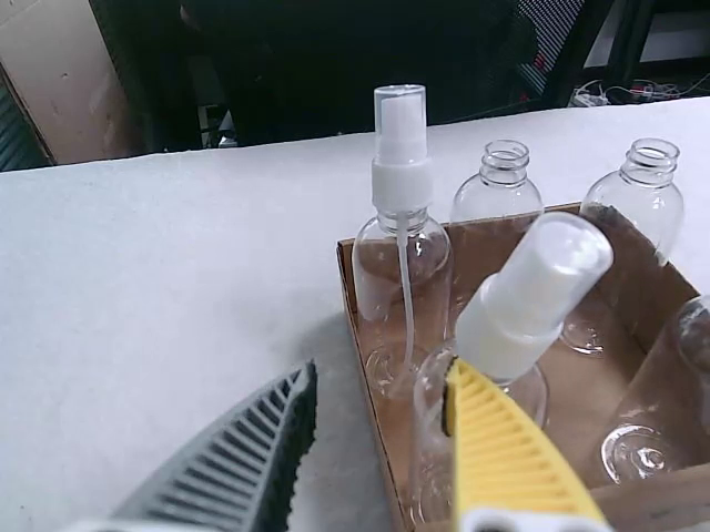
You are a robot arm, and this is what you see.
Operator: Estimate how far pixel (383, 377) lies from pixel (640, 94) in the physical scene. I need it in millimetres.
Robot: 2437 millimetres
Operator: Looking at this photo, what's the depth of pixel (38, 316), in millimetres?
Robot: 327 millimetres
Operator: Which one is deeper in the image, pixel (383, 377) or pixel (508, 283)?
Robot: Pixel (383, 377)
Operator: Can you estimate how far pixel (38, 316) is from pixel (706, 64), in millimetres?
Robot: 2751 millimetres
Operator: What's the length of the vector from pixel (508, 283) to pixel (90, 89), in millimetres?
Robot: 1353 millimetres
